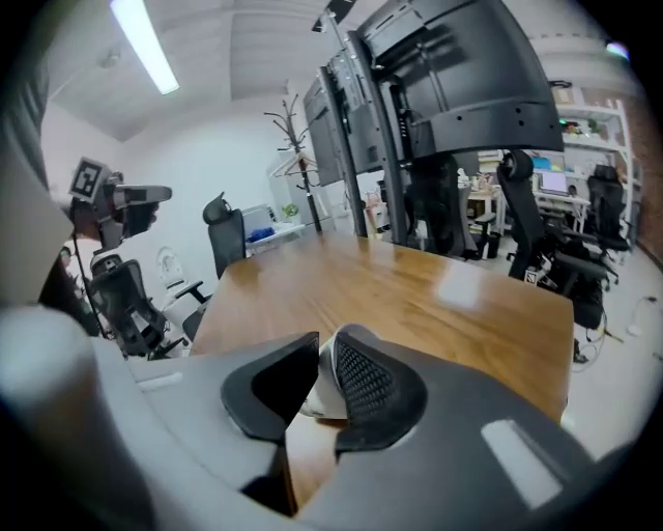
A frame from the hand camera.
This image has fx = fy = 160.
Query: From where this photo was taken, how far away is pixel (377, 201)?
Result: 171.6cm
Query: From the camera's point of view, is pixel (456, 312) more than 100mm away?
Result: yes
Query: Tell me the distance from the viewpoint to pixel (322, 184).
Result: 98.8cm
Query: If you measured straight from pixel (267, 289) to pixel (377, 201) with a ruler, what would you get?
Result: 168.4cm
